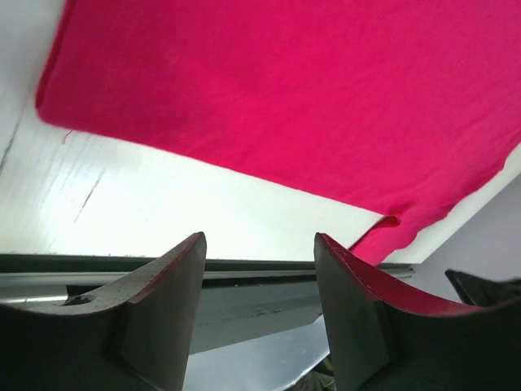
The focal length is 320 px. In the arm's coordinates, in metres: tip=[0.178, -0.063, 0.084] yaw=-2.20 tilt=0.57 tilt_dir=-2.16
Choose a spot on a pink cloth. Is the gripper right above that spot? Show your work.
Pink cloth: pixel (380, 105)
Going straight down, the gripper lands at: (198, 157)
Gap right in the image ≈ 0.151 m
Gap up in the image ≈ -0.016 m (measured in the arm's xy plane; from this camera angle, the point appears above the landing spot)
Image right, in the arm's axes = (cos(yaw), sin(yaw)) = (cos(-2.20), sin(-2.20)) = (-0.589, -0.808)
Image up, in the arm's axes = (-sin(yaw), cos(yaw)) = (0.808, -0.589)
Move = gap right · image right + gap up · image up = 0.151 · (-0.589, -0.808) + (-0.016) · (0.808, -0.589) = (-0.102, -0.113) m
New position = tip + move = (0.178, -0.063) + (-0.102, -0.113) = (0.076, -0.176) m
Distance to move = √((-0.102)² + (-0.113)²) = 0.152 m
Lined up (within 0.02 m)? 0.152 ≥ 0.02, so no
